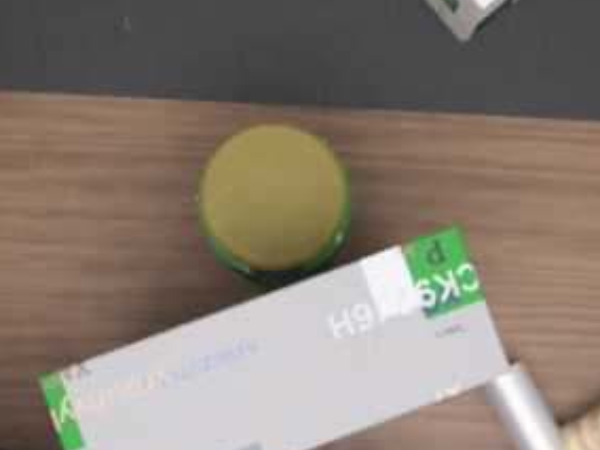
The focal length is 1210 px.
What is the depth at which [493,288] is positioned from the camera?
667 mm

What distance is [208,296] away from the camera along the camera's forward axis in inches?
26.24

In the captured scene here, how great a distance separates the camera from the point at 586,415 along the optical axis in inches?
25.29

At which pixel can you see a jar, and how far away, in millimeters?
(275,203), 537 millimeters

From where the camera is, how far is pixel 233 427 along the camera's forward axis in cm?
45.5

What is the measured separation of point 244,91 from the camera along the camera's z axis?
2.226ft
